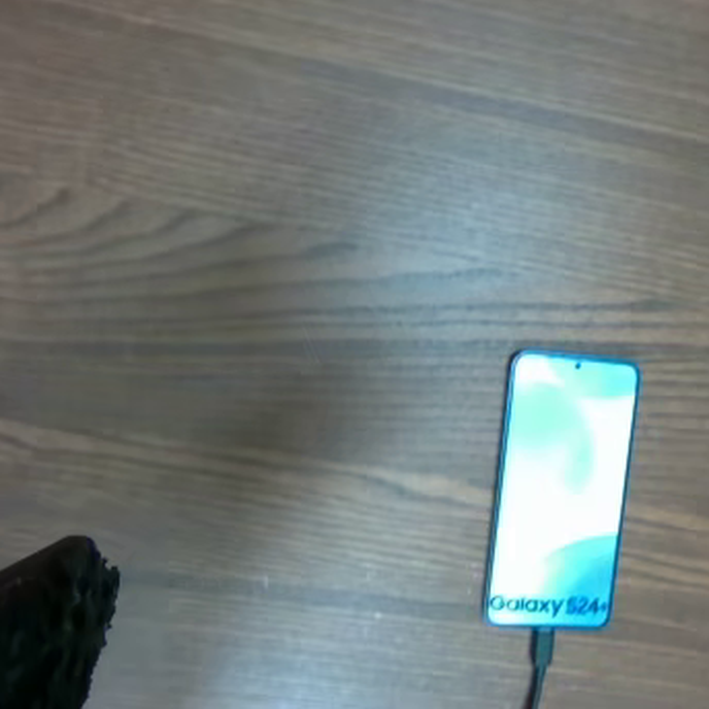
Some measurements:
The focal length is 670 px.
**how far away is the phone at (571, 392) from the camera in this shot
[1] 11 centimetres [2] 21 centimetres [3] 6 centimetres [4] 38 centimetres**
4

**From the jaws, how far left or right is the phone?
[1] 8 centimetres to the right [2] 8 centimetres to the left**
1

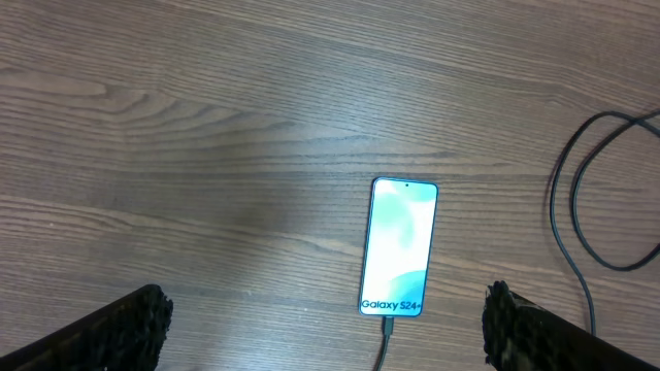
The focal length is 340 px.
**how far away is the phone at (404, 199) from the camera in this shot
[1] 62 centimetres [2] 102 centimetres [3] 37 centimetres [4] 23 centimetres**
3

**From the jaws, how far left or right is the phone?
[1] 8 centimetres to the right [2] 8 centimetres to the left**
1

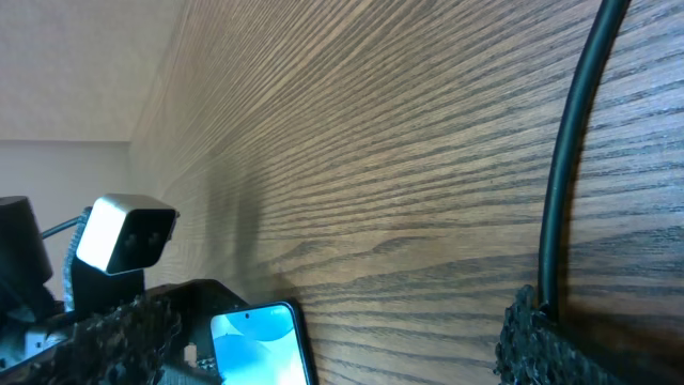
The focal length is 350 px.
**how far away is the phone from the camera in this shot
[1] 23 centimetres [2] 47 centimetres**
1

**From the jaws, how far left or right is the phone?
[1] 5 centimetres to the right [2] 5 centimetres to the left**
2

